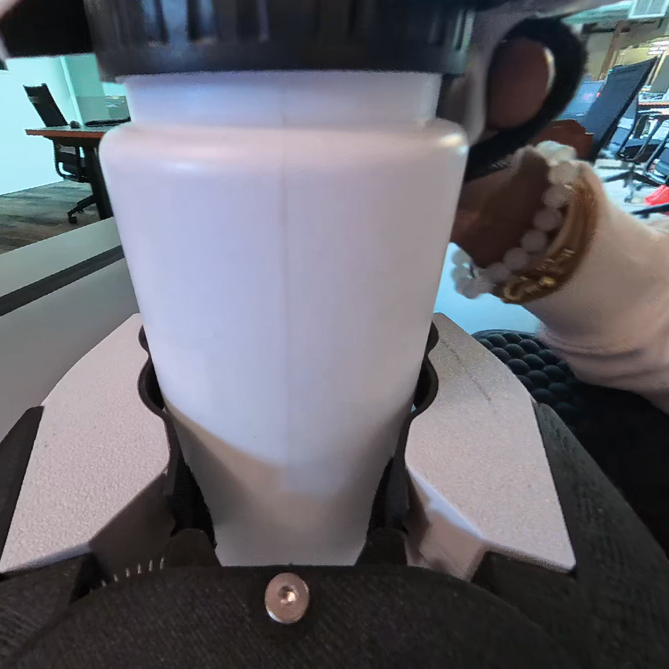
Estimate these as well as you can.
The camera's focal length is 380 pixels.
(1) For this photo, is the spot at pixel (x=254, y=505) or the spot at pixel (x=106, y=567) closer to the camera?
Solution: Should be the spot at pixel (x=106, y=567).
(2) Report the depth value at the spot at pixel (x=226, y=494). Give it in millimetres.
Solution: Close to 88 mm.
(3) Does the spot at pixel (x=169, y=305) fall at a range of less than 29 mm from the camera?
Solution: No
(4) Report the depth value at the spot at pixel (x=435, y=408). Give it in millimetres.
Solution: Around 87 mm.
